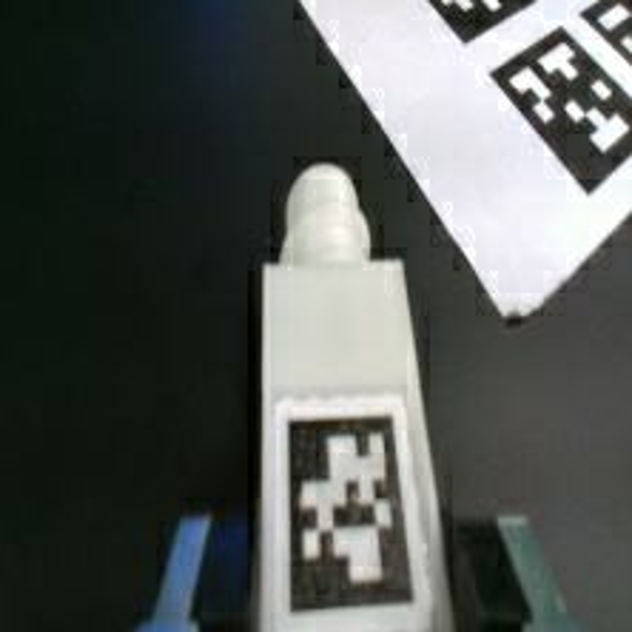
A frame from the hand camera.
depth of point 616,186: 15.9 cm
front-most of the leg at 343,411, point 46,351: the leg at 343,411
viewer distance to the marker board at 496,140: 16.6 cm
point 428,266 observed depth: 14.0 cm
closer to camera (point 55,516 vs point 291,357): point 291,357
